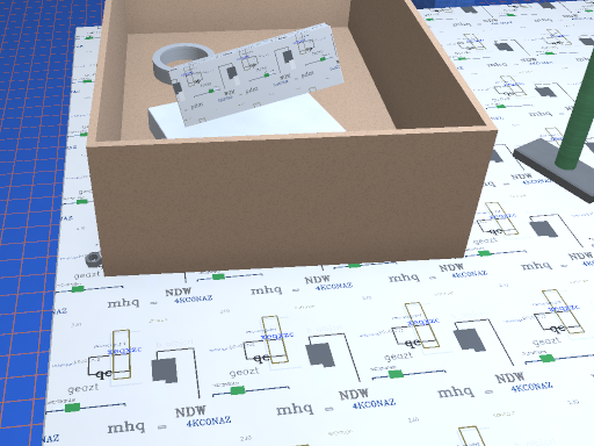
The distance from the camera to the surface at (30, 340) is 59.8in.
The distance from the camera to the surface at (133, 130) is 39.4in.
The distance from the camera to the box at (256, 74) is 35.2in.
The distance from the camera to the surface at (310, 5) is 49.2in.
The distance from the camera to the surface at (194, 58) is 45.8in.
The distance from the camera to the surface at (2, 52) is 98.0in.
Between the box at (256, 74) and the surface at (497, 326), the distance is 15.7in.
